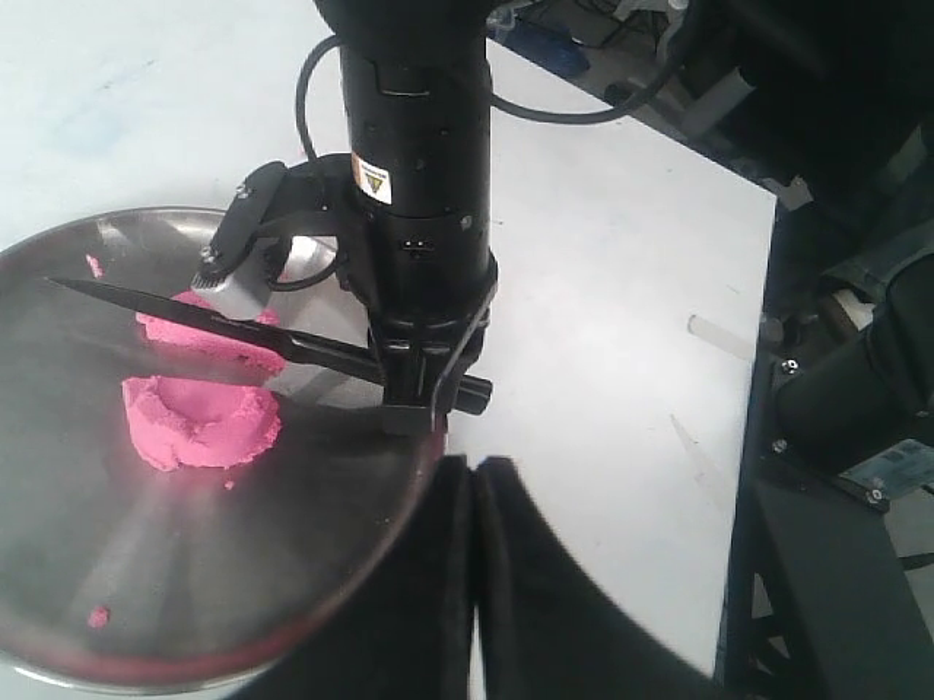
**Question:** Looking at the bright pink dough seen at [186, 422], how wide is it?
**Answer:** In reality, the bright pink dough seen at [186, 422] is 4 centimeters wide.

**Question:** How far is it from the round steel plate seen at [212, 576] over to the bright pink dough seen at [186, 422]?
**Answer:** The distance separating the round steel plate seen at [212, 576] and the bright pink dough seen at [186, 422] is roughly 7 centimeters.

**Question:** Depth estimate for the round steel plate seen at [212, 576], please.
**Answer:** From the lens, the round steel plate seen at [212, 576] is about 33 centimeters away.

